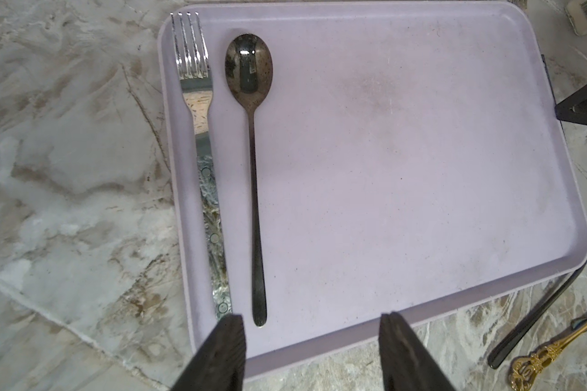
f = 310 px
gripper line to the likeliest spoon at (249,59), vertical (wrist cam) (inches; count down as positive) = -1.5
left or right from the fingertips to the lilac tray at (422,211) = right
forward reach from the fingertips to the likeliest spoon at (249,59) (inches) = 7.2
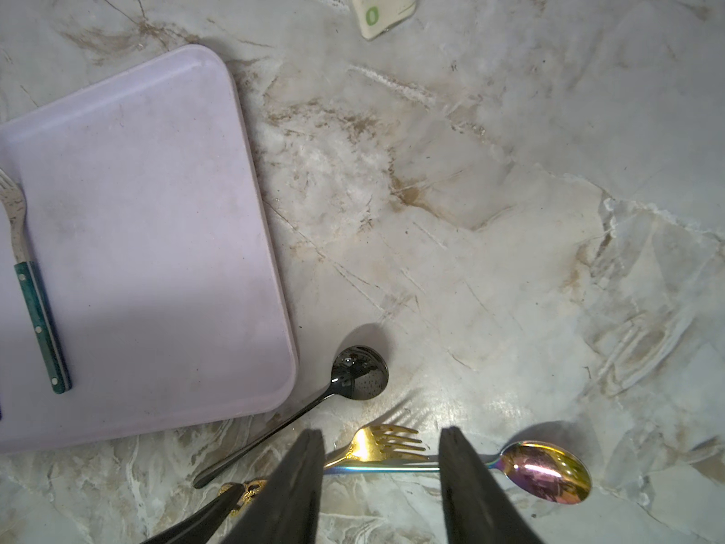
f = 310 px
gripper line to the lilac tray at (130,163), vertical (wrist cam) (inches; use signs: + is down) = -1.9
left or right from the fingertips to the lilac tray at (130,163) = left
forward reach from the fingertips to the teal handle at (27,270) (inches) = 7.0
